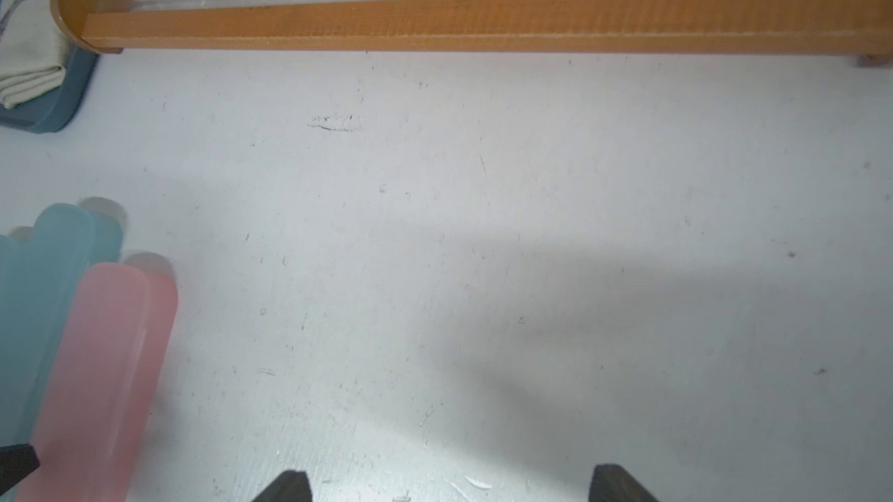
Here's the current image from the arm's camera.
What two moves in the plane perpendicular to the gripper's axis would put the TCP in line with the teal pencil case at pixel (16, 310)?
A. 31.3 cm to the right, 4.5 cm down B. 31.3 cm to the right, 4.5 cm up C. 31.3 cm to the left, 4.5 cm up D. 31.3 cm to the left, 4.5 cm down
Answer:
D. 31.3 cm to the left, 4.5 cm down
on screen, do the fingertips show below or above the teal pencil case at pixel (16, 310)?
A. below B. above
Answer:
A. below
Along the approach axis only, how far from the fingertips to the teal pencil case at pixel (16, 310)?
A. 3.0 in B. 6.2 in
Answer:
B. 6.2 in
